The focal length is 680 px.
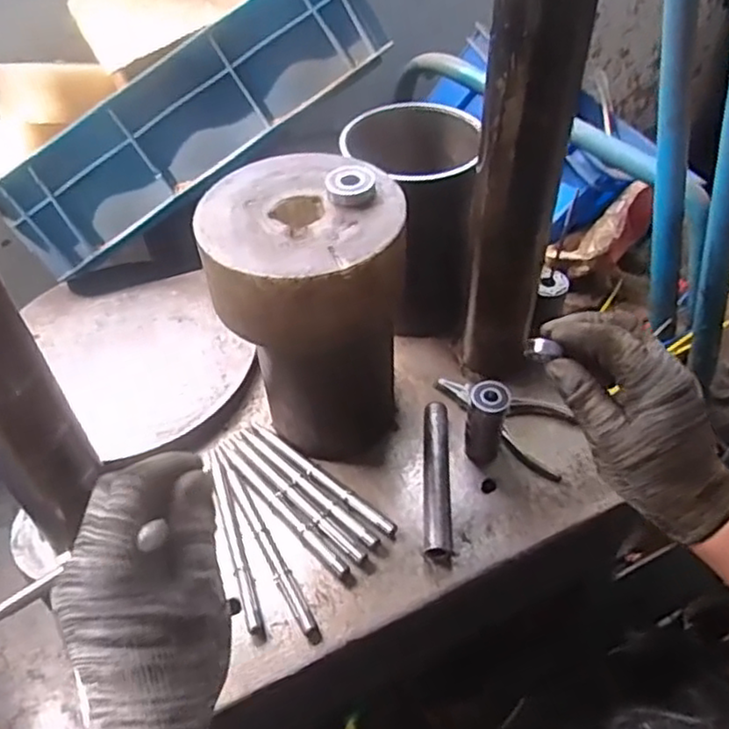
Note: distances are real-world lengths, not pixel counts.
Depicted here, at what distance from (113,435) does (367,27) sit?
1.562ft

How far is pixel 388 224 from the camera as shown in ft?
1.49

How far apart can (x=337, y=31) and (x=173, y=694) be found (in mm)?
612

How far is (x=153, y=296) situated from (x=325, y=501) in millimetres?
311

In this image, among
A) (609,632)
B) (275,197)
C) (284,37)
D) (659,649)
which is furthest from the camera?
(609,632)

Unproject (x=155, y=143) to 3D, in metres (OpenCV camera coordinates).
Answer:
(-0.211, -0.223, 0.675)

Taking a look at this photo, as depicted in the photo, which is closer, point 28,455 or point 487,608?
point 28,455

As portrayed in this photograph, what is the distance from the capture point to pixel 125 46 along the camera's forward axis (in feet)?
2.14

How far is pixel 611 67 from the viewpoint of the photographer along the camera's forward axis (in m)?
1.31

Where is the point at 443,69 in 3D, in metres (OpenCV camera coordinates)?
(0.097, -0.363, 0.828)

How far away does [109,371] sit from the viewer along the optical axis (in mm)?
637

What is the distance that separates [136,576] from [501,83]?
0.38m

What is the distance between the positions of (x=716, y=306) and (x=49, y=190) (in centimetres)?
64.5

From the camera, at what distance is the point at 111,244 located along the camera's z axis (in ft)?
2.31

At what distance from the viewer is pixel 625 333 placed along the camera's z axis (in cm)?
43.6

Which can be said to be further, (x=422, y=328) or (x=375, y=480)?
(x=422, y=328)

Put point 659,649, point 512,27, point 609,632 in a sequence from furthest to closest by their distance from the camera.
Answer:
point 609,632
point 659,649
point 512,27

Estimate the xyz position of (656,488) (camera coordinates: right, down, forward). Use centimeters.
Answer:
(18.5, 7.8, 43.3)

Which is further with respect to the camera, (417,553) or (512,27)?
(417,553)

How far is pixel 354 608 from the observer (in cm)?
50.3

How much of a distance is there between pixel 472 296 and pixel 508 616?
0.53m

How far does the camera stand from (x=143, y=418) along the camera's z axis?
1.972 feet

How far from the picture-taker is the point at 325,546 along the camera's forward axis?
1.723ft
